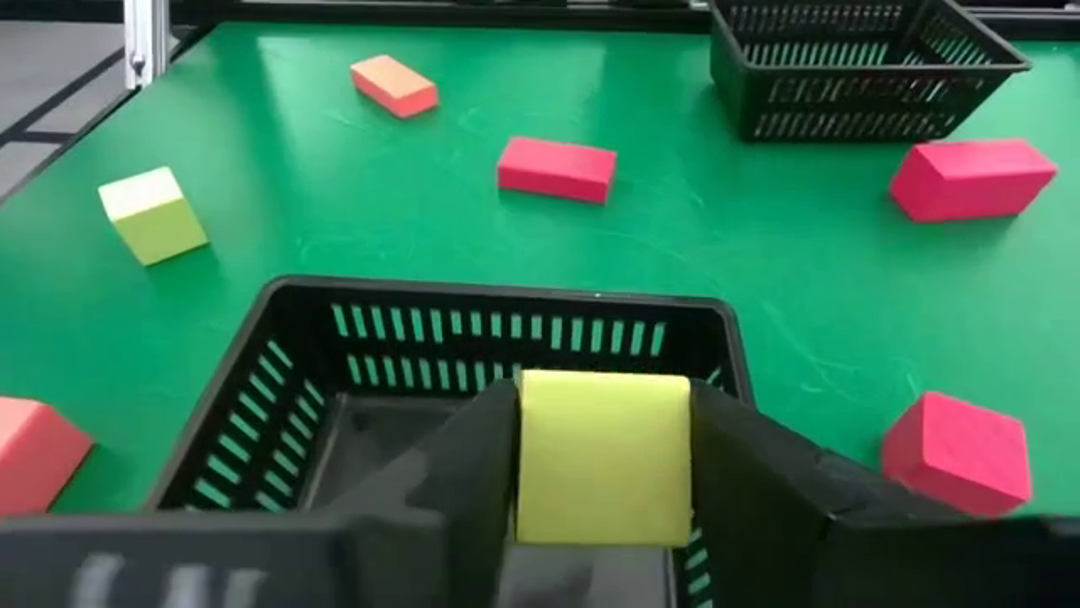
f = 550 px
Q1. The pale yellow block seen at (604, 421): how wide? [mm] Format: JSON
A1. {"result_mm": 29}

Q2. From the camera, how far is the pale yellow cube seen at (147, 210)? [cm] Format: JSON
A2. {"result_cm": 24.4}

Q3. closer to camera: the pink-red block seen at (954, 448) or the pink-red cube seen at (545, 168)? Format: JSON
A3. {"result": "pink-red block"}

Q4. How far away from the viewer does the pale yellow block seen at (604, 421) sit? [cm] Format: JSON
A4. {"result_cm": 9.4}

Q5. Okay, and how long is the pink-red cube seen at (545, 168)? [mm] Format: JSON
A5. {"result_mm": 62}

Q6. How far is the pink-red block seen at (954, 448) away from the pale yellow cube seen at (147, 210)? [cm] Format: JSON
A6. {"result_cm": 32.5}

